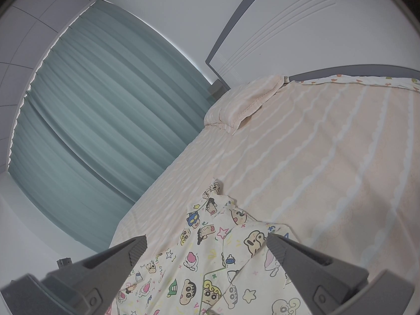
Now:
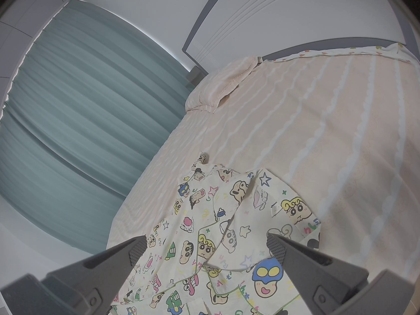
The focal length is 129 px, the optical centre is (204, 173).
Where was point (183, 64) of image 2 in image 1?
[205, 76]
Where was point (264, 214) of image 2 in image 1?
[274, 282]
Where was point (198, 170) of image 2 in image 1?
[211, 200]
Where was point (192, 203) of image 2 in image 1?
[200, 238]
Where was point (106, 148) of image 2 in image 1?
[121, 152]
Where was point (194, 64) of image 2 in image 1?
[217, 77]
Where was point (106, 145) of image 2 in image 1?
[121, 149]
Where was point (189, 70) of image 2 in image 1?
[211, 83]
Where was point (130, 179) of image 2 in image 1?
[141, 185]
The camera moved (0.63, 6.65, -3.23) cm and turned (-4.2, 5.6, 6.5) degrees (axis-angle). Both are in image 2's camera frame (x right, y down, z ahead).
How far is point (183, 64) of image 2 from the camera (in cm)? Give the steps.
Same point in image 1: (205, 76)
Lens distortion: too large to triangulate
Depth ≈ 119.7 cm
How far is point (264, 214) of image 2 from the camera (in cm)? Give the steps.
Same point in image 1: (274, 282)
Lens distortion: too large to triangulate
Depth ≈ 18.6 cm
